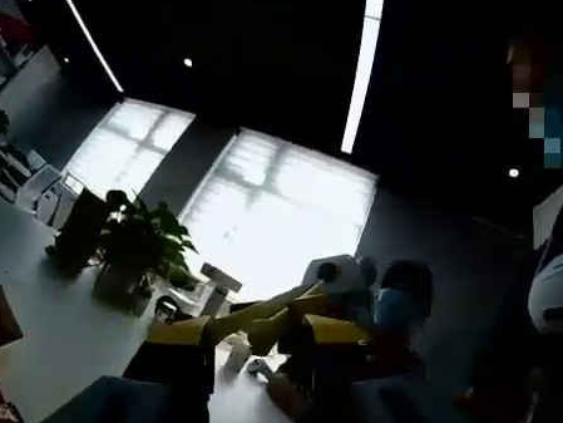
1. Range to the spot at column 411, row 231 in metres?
Depth: 2.19 metres.
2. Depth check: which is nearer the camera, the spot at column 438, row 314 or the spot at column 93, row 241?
The nearer one is the spot at column 93, row 241.
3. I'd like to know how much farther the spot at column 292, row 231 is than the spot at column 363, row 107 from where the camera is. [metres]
Depth difference is 0.64 metres.
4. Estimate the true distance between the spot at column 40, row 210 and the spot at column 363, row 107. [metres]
Just about 2.95 metres.
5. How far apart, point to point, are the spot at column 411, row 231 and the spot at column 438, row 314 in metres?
My estimate is 0.79 metres.
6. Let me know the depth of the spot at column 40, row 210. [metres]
Its depth is about 1.68 metres.
